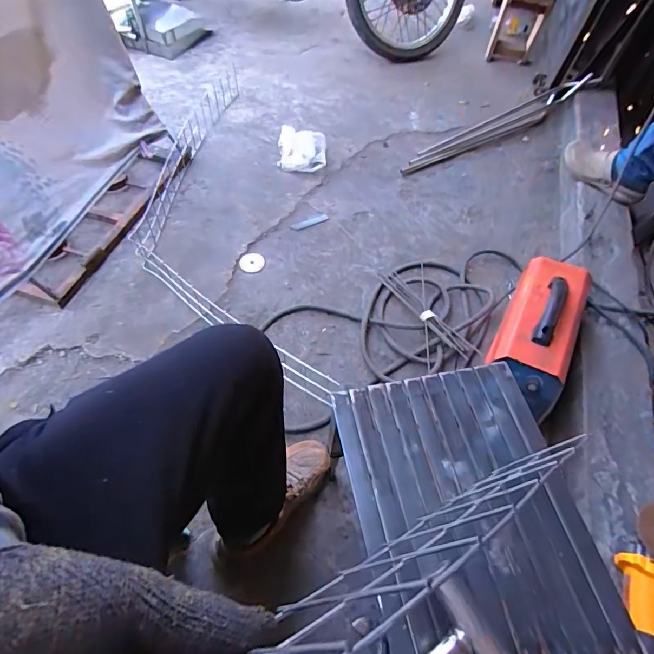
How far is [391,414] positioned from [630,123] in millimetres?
1651

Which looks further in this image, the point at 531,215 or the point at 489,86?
the point at 489,86

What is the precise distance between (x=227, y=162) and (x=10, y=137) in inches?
23.18

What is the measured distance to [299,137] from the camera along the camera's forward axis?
147.4cm

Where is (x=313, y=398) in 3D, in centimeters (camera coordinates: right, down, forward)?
(-3.1, 16.2, 96.8)

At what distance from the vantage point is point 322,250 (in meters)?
1.236

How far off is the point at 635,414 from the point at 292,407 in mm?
730

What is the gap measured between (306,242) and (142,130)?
1.952 feet

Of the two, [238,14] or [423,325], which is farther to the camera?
[238,14]

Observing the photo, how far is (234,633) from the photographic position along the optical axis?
0.184 metres

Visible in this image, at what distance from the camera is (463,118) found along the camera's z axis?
5.343ft

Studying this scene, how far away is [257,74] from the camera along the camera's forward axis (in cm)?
172.1

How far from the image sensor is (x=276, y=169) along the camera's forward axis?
1.402 m

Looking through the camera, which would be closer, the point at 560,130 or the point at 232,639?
the point at 232,639

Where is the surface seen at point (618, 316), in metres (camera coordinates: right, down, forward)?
(0.698, -0.024, 1.017)

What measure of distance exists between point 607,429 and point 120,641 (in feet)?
3.172

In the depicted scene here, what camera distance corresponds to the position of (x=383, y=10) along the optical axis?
5.789 feet

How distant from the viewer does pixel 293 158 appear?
143.8 centimetres

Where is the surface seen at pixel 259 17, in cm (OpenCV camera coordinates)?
(-33.3, -152.0, 208.2)

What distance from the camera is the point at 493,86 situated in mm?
1788

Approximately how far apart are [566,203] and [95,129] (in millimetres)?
1426

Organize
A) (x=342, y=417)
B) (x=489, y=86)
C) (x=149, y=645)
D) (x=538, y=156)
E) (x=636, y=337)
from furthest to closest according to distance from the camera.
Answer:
(x=489, y=86) → (x=538, y=156) → (x=636, y=337) → (x=342, y=417) → (x=149, y=645)

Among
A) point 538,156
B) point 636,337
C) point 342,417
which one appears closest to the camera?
point 342,417
